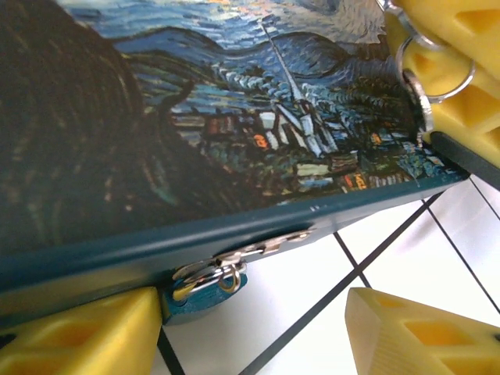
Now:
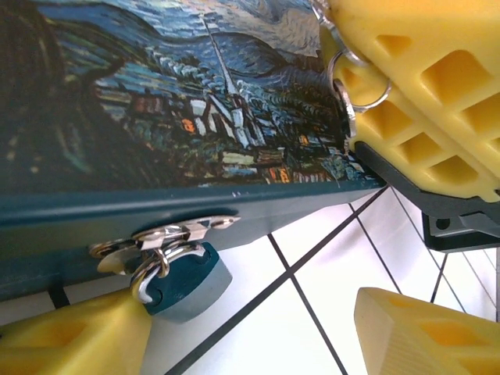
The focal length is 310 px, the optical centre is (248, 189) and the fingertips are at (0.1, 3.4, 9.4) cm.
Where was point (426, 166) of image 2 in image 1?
out of view
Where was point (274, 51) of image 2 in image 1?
[335, 45]
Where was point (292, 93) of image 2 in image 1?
[358, 88]
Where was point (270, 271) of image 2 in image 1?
[337, 270]
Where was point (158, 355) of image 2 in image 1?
[232, 355]
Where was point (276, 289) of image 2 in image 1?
[344, 288]
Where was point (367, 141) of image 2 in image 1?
[446, 131]
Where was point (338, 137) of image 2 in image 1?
[411, 130]
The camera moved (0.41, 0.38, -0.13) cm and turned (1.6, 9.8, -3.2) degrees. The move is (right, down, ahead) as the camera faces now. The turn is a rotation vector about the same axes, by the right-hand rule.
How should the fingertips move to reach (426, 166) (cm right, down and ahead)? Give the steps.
Match in image 1: out of view, so can't triangulate
Depth by eye ≈ 8.2 cm
Right of the camera = (x − centre x) × depth / focal length = (426 − 248) × 8.2 / 310 = 4.7 cm
Down from the camera = (y − centre y) × depth / focal length = (166 − 189) × 8.2 / 310 = -0.6 cm
From the fingertips = (right, down, depth) − fingertips = (4.7, -0.6, 8.2) − (0.1, 3.4, 9.4) = (4.6, -4.0, -1.2) cm
Is that point where the fingertips would close? no
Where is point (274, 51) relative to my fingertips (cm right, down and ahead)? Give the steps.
Match in image 1: (335, 45)
Lens distortion: small, but there's too little parallax to triangulate reliably
Depth by eye ≈ 8.5 cm
Right of the camera = (x − centre x) × depth / focal length = (274 − 248) × 8.5 / 310 = 0.7 cm
Down from the camera = (y − centre y) × depth / focal length = (51 − 189) × 8.5 / 310 = -3.8 cm
From the fingertips = (right, down, depth) − fingertips = (0.7, -3.8, 8.5) − (0.1, 3.4, 9.4) = (0.6, -7.2, -0.9) cm
Is that point where the fingertips would close? no
